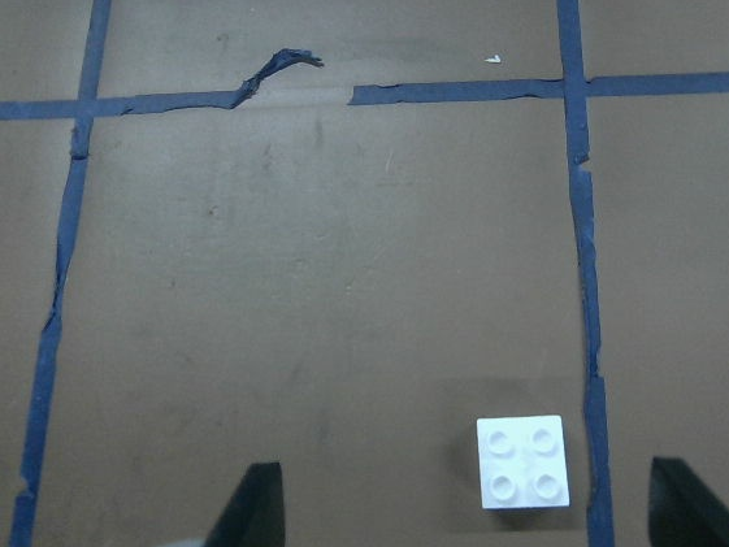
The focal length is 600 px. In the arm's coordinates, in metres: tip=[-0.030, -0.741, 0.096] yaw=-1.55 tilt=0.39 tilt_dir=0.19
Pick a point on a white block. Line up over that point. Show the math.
White block: pixel (521, 448)
Where the gripper would land: (465, 458)
Gap right in the picture ≈ 0.021 m
Gap up in the picture ≈ 0.004 m
Picture right, in the arm's axes = (cos(yaw), sin(yaw)) = (cos(-1.55), sin(-1.55)) = (0.021, -1.000)
Picture up, in the arm's axes = (-sin(yaw), cos(yaw)) = (1.000, 0.021)
Move = gap right × picture right + gap up × picture up = 0.021 × (0.021, -1.000) + 0.004 × (1.000, 0.021) = (0.004, -0.021) m
Target = tip + move = (-0.030, -0.741) + (0.004, -0.021) = (-0.026, -0.762) m
Distance to move = √(0.004² + (-0.021)²) = 0.021 m
Already lined up (within 0.02 m)? 0.021 ≥ 0.02, so no
